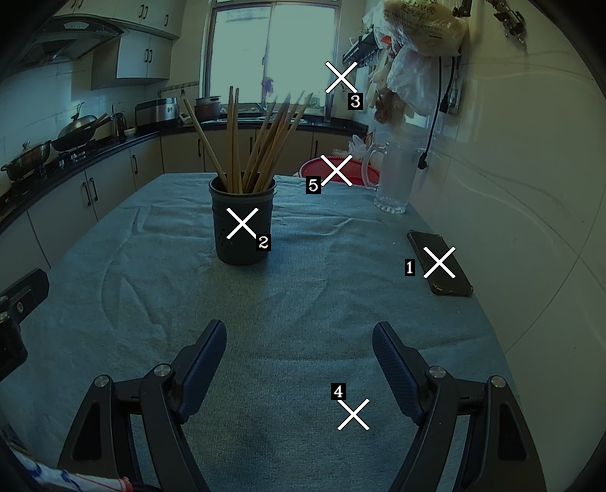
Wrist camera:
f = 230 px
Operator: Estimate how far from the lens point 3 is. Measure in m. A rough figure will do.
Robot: It's roughly 1.41 m from the lens.
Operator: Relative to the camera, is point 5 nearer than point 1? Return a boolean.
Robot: false
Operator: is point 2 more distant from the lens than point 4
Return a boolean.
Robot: true
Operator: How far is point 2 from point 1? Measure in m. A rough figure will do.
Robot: That's roughly 0.30 m.
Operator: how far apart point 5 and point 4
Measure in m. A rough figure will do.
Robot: It's about 0.96 m.
